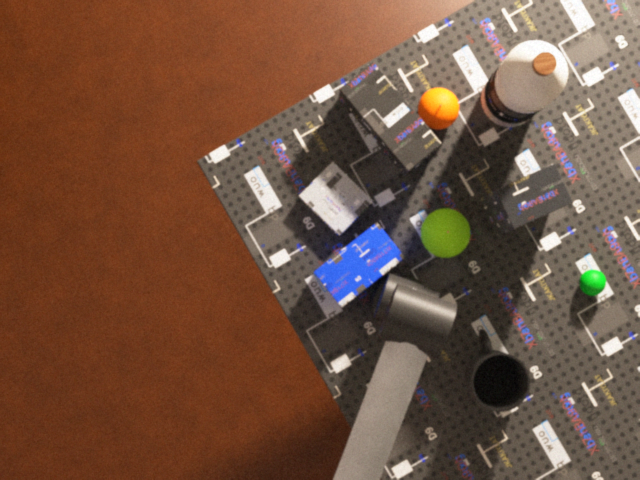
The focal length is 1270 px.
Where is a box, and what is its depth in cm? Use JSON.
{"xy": [388, 118], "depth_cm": 185.4}
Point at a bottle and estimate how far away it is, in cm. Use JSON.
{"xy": [524, 83], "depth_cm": 168.0}
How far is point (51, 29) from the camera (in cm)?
282.8
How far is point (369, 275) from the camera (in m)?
1.86
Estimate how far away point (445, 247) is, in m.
1.87
